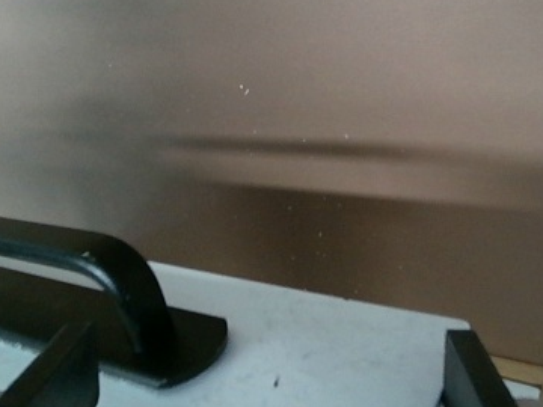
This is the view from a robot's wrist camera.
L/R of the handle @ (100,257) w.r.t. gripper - left
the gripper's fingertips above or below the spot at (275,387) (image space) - above
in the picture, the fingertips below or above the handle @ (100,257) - below
